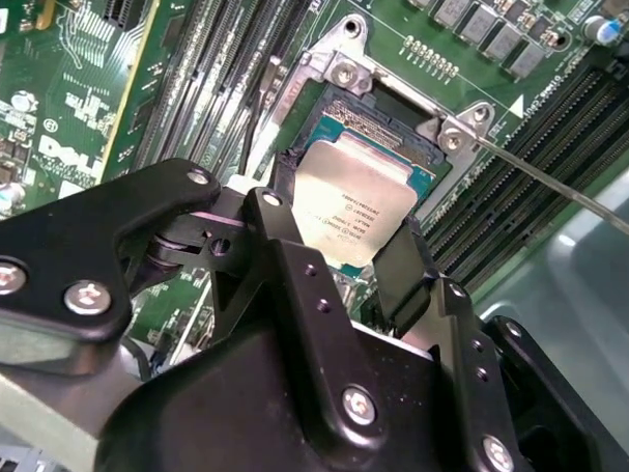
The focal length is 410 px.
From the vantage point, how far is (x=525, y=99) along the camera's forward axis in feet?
0.48

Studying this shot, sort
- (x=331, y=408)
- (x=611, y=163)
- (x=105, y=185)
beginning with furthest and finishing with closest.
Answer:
(x=611, y=163), (x=105, y=185), (x=331, y=408)

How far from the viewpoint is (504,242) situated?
177mm

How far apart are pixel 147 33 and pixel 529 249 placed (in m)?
0.17

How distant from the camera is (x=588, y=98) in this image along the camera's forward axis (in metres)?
0.14

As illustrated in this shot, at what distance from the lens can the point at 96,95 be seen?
0.15 m

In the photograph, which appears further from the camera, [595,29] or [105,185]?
[595,29]

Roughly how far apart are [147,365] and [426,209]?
15.7 cm

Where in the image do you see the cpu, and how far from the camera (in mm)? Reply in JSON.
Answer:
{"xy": [353, 205], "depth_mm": 147}

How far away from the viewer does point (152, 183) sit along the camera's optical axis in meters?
0.10

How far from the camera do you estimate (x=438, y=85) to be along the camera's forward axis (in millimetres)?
143

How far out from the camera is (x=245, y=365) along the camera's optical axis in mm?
66

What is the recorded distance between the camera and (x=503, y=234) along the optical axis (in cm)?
17.5

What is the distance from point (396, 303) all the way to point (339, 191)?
4.4 centimetres

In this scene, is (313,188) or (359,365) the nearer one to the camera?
(359,365)

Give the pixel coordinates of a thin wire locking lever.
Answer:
[561,186]

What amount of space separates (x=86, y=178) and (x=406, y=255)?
13.4 centimetres

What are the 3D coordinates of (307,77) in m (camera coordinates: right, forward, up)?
(-0.002, 0.142, 0.055)

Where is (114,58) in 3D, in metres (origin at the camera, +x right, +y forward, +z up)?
(-0.071, 0.142, 0.063)
